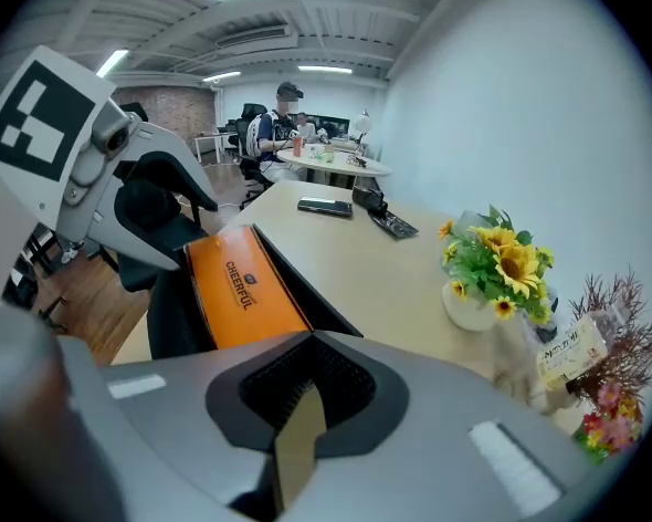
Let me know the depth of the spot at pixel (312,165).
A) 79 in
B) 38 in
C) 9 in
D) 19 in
B) 38 in
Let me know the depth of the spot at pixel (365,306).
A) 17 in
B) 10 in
B) 10 in
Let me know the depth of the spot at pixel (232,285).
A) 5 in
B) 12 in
A) 5 in
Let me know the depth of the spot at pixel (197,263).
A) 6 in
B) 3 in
A) 6 in
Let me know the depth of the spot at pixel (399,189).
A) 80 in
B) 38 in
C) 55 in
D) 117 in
A) 80 in
